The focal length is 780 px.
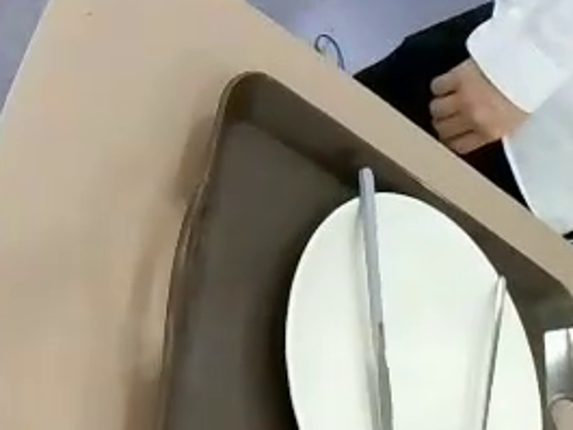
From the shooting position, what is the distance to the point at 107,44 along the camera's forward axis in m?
0.442

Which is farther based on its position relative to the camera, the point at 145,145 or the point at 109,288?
the point at 145,145

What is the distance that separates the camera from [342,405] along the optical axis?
0.457 meters

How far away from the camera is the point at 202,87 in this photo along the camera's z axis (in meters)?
0.483

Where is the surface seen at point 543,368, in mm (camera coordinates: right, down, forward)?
(212, 128, 619)

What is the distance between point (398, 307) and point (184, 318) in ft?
0.566

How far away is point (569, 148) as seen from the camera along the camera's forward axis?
812mm

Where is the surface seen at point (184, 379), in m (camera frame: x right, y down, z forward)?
(-0.054, 0.084, 0.402)

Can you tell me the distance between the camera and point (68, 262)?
1.255 feet

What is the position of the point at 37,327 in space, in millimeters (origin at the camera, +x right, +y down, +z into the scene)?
(-119, 51, 359)

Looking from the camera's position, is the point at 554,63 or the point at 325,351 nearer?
the point at 325,351

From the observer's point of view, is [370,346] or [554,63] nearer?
[370,346]

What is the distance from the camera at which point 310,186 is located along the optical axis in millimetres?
518

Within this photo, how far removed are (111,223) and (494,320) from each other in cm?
31.9

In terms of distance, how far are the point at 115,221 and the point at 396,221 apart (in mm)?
212

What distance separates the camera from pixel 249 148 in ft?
1.615

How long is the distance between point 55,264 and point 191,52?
174mm

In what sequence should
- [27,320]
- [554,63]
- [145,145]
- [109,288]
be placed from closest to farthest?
[27,320], [109,288], [145,145], [554,63]

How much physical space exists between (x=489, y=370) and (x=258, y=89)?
0.267 metres

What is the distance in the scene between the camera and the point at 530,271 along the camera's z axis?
2.091ft

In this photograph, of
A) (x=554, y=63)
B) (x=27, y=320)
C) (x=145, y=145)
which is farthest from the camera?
(x=554, y=63)

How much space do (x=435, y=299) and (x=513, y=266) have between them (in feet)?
0.384

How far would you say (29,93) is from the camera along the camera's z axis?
398mm
